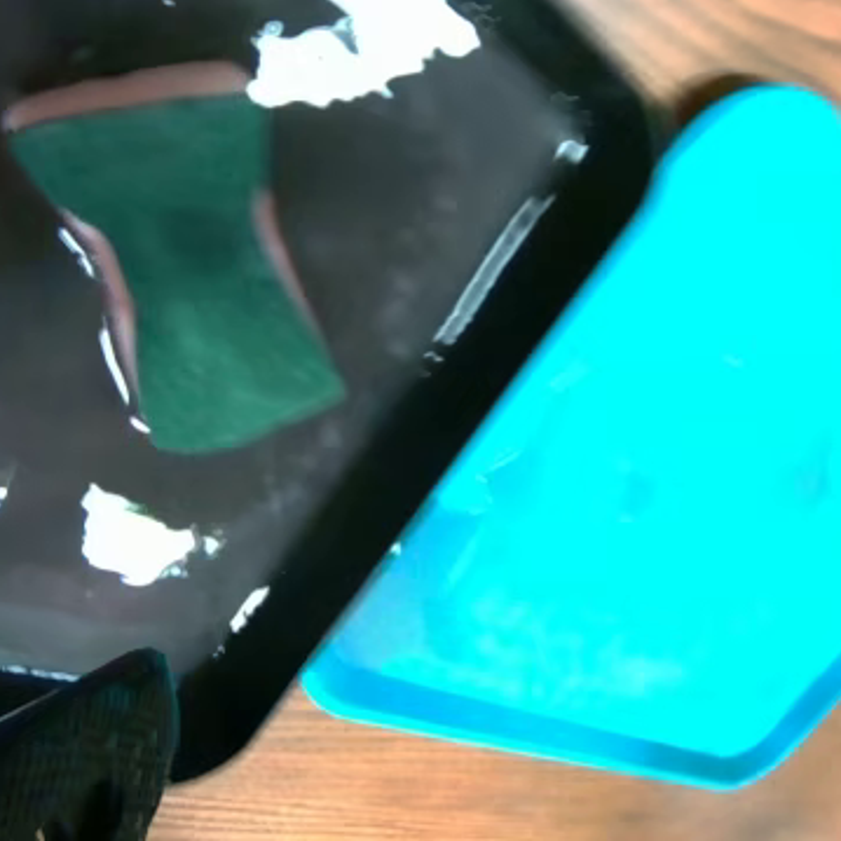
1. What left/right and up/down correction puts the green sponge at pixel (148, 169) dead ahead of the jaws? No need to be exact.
86 mm left, then 48 mm up
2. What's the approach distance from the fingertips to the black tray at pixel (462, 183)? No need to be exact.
Approximately 174 mm
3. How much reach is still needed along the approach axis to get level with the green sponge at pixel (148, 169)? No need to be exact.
Approximately 107 mm
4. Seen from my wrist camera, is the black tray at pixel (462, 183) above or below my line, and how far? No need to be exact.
34 mm up
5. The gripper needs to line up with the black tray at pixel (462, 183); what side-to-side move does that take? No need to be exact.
22 mm left
